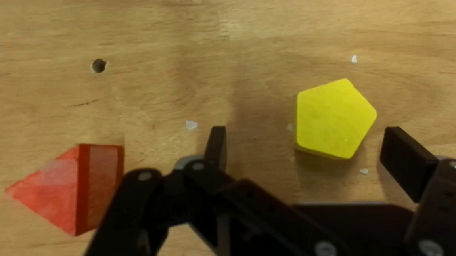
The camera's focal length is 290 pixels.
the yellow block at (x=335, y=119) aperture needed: 3.8cm
